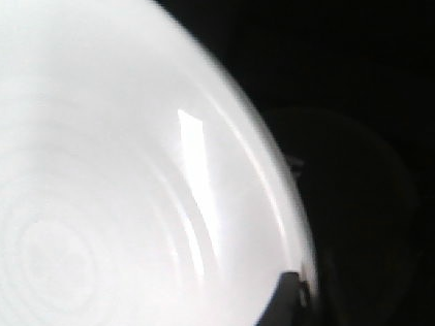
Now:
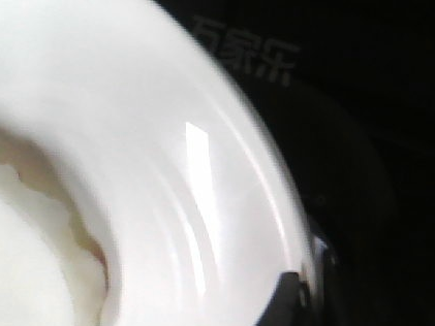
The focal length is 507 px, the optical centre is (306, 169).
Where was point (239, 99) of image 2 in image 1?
moved
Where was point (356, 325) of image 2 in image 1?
on the gripper
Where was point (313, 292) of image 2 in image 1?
on the gripper
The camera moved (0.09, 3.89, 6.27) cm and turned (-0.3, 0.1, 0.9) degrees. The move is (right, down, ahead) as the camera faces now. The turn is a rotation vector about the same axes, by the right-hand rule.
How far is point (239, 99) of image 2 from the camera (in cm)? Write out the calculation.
Same point in image 1: it moved, so can't triangulate
Depth ≈ 11.4 cm
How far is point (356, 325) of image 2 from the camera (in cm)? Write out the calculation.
Same point in image 1: it moves with the camera, so can't triangulate
Depth ≈ 7.8 cm
